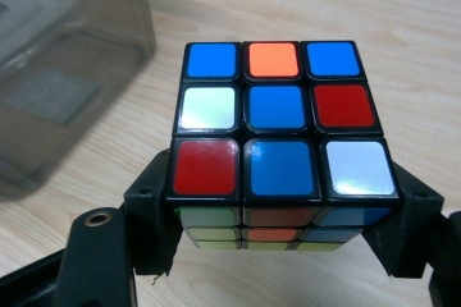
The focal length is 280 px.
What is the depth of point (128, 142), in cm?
22.3
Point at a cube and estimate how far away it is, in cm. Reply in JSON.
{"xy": [279, 128], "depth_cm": 7.8}
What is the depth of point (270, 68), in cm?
8.8
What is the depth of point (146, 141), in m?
0.224
